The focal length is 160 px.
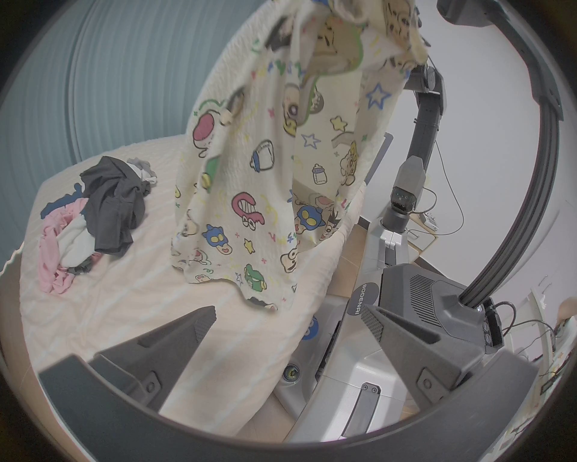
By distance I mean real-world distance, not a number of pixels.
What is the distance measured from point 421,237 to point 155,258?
5.353ft

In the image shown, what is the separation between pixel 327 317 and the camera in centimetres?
50.2

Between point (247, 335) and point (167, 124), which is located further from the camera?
point (167, 124)

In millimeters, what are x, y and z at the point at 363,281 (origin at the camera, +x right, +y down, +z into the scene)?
(164, 108, 304)

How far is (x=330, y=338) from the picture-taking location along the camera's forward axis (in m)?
0.452

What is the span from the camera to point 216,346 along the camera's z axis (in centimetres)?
22.3

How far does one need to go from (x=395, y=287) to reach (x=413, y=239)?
4.158ft

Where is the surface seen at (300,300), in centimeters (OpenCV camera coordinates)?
(3.3, 16.5, 34.6)

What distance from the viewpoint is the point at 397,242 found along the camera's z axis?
0.425 m

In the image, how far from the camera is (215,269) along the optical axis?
0.286m

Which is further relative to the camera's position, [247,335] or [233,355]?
[247,335]

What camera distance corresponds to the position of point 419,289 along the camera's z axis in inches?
7.70

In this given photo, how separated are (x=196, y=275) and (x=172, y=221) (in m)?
0.220

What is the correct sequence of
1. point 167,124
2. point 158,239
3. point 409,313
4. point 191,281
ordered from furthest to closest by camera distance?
1. point 167,124
2. point 158,239
3. point 191,281
4. point 409,313

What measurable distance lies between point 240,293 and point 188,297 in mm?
111

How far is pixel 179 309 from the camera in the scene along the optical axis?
9.71 inches

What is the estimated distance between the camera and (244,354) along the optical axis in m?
0.228

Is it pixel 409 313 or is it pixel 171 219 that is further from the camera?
pixel 171 219

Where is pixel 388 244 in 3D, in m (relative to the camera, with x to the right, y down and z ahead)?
(0.314, 0.042, 0.427)

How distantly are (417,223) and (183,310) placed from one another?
1.505 metres

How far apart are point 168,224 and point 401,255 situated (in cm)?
67.8

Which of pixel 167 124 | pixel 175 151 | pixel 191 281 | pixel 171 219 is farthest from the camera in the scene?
pixel 167 124

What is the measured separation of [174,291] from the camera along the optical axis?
26.7 centimetres
